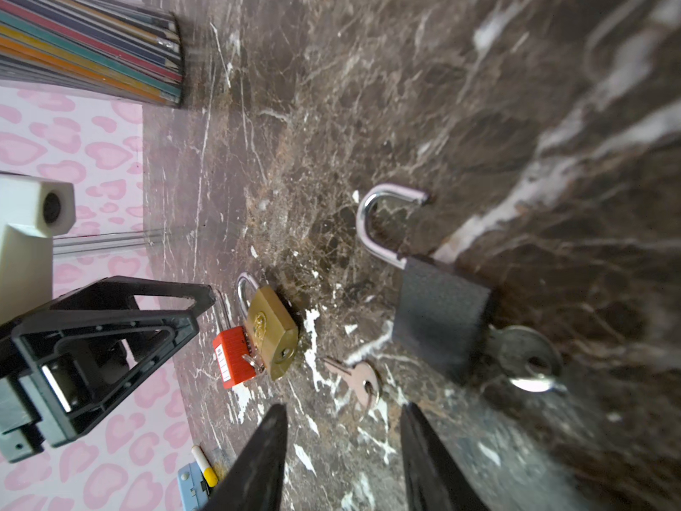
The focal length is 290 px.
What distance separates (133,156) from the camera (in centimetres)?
61.4

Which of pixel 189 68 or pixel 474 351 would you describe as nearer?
pixel 474 351

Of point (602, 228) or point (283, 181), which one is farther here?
point (283, 181)

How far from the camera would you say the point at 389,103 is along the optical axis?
10.5 cm

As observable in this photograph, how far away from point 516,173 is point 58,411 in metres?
0.230

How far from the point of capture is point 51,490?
56.3 centimetres

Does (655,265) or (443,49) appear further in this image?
(443,49)

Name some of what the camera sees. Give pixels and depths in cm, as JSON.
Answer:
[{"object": "tabletop", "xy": [554, 88], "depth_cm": 6.8}]

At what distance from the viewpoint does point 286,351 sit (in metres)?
0.183

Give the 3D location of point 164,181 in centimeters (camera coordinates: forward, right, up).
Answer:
(44.4, -27.2, 10.8)

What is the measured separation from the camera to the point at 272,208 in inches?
7.32

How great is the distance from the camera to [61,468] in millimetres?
582

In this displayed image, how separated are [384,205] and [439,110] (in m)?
0.036

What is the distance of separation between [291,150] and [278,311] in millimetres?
89

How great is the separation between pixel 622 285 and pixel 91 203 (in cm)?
89.8

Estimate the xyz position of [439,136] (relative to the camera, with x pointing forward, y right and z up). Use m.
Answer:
(0.092, 0.032, 0.036)

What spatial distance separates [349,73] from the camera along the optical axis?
0.385 ft

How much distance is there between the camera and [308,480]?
0.680ft
